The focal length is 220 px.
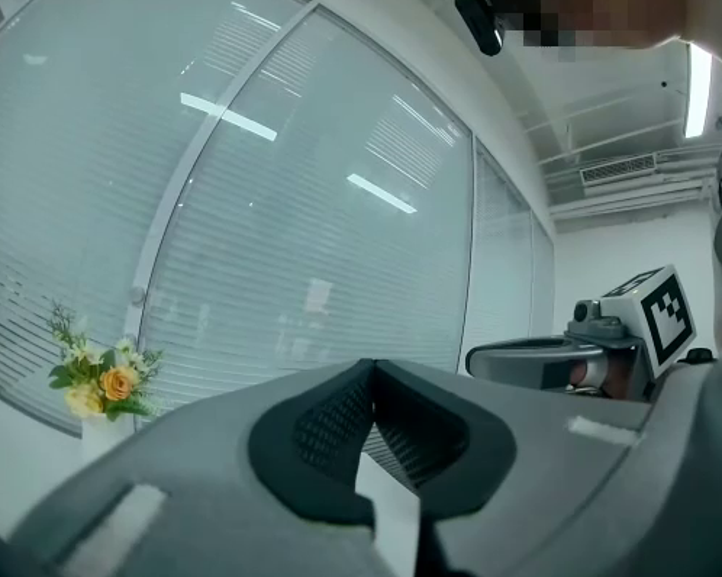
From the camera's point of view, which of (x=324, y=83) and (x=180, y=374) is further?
(x=324, y=83)

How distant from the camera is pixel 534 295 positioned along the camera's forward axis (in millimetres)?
1547

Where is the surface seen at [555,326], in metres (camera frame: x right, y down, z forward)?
(2.237, 0.519, 2.035)

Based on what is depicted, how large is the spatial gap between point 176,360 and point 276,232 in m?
0.366

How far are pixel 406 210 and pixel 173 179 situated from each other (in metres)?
0.673

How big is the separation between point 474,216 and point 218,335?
3.613 feet

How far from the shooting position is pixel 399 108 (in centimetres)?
68.3

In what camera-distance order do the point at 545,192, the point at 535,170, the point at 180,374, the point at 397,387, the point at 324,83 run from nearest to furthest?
the point at 397,387, the point at 180,374, the point at 324,83, the point at 535,170, the point at 545,192

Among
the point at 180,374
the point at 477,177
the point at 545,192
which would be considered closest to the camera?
the point at 180,374

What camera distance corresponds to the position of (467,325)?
0.925m

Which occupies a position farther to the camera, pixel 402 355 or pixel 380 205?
pixel 402 355

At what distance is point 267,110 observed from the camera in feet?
1.440

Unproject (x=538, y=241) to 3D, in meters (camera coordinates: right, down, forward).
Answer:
(1.679, -0.398, 1.683)

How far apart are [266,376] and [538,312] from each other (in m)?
2.137

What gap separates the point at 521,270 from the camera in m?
1.346

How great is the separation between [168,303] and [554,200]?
3.581 meters

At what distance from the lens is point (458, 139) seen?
90.9 centimetres

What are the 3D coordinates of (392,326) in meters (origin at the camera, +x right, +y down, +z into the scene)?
(0.098, 0.124, 0.695)

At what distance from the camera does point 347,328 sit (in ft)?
1.996

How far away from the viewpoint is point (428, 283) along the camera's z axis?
0.780 meters

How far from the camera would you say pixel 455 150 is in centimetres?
89.0

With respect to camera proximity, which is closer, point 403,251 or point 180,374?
point 180,374

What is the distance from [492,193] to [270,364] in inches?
54.15
